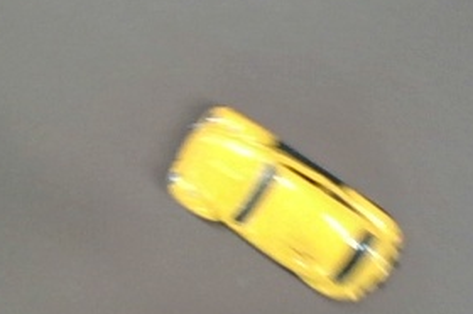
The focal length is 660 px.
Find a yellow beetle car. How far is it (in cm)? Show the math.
Location: (239, 178)
Edges: (182, 141), (390, 271)
Apparent span = √((390 − 182)² + (271 − 141)²) = 245 px
Actual span ≈ 10.4 cm
Depth = focal length × actual span / apparent span = 660 × 10.4 / 245 = 28.0 cm
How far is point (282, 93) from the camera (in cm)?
29.1
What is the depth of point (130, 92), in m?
0.296
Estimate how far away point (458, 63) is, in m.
0.283
